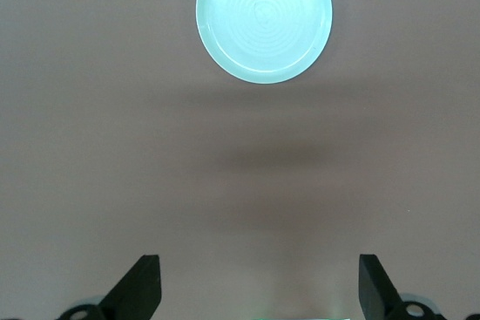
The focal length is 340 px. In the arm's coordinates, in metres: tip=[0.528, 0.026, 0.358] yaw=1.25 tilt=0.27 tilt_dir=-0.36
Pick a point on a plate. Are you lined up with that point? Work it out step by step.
Plate: at (264, 10)
Where the gripper would land: (276, 91)
Error right in the picture ≈ -0.013 m
Error up in the picture ≈ 0.113 m
Picture right, in the arm's axes = (cos(yaw), sin(yaw)) = (cos(1.25), sin(1.25)) = (0.315, 0.949)
Picture up, in the arm's axes = (-sin(yaw), cos(yaw)) = (-0.949, 0.315)
Move = error right × picture right + error up × picture up = -0.013 × (0.315, 0.949) + 0.113 × (-0.949, 0.315) = (-0.111, 0.023) m
Goal = tip + move = (0.528, 0.026) + (-0.111, 0.023) = (0.417, 0.049) m
Distance to move = √((-0.111)² + 0.023²) = 0.113 m
Lined up (within 0.02 m)? 0.113 ≥ 0.02, so no
